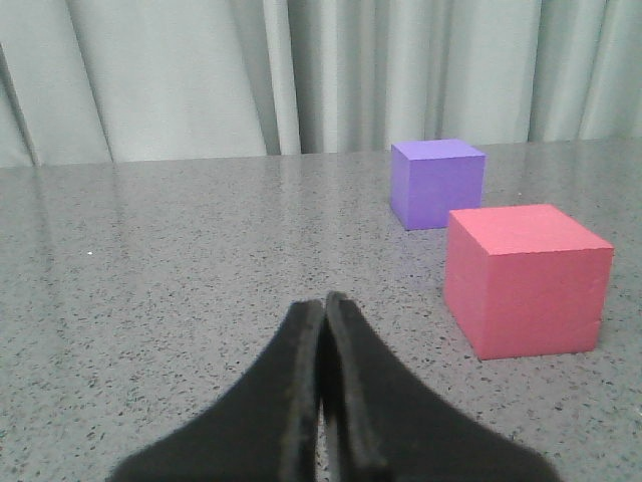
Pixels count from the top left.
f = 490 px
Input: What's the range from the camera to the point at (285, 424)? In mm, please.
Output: 66 millimeters
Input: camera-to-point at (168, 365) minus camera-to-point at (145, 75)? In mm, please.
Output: -356 millimeters
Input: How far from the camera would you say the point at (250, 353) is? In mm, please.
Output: 259 millimeters
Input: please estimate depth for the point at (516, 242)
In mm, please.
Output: 238 millimeters
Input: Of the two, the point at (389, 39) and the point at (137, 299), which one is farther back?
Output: The point at (389, 39)
